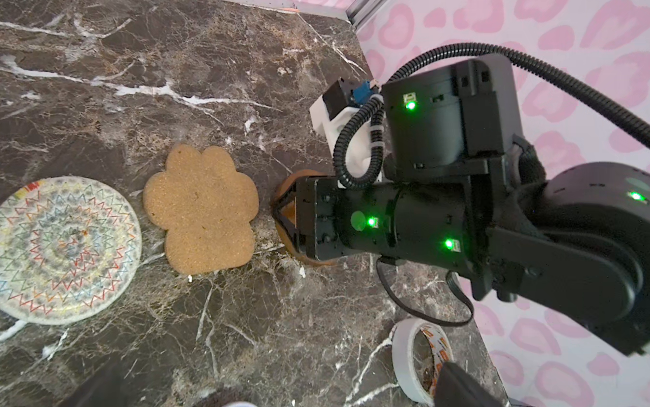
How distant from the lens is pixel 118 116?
278mm

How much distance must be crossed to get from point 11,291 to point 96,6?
0.26m

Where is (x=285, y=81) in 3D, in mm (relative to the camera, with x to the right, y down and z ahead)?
(-57, -157, 439)

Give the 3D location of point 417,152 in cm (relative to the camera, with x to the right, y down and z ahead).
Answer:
(5.4, -2.9, 20.7)

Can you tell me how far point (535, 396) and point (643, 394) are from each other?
0.14 metres

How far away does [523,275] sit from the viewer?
6.91 inches

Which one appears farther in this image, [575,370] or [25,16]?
[575,370]

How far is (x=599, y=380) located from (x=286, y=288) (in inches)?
20.23

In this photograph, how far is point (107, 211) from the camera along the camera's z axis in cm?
24.5

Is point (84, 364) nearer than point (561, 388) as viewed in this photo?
Yes

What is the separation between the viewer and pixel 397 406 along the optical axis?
404mm

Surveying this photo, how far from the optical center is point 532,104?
52.4 cm

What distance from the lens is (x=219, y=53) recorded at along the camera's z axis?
37.7cm

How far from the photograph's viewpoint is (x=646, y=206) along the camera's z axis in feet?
0.54

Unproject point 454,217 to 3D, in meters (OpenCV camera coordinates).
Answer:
(0.076, 0.007, 0.212)

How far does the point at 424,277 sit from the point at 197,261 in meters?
0.35

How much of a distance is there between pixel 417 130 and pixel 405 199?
0.169 feet

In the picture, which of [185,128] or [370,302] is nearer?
[185,128]

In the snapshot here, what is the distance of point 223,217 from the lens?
0.31m

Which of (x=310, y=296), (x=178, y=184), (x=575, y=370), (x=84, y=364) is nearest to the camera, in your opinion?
(x=84, y=364)

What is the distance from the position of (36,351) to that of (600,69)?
0.66 meters

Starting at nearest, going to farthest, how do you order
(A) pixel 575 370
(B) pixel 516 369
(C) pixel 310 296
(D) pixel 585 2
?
(C) pixel 310 296 < (D) pixel 585 2 < (A) pixel 575 370 < (B) pixel 516 369

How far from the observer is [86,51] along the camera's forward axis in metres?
0.27
